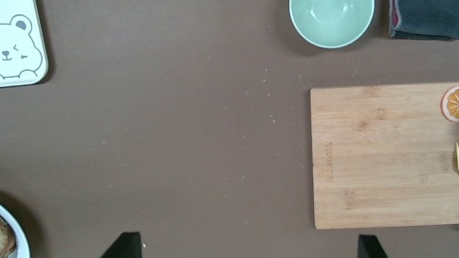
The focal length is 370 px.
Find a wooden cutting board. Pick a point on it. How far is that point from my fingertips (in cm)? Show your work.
Where the fingertips would meet: pixel (253, 243), depth ≈ 16.4 cm
Wooden cutting board: pixel (385, 172), depth ≈ 59.5 cm
Ahead = object depth − fingertip depth = 59.5 − 16.4 = 43.1 cm
Right of the fingertips ≈ 18.6 cm
Down from the fingertips ≈ 4.2 cm
Total distance = √(ahead² + right² + down²) = √(43.1² + 18.6² + 4.2²) = 47.1 cm
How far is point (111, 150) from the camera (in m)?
0.618
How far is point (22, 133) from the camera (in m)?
0.617
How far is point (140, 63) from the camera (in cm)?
58.9
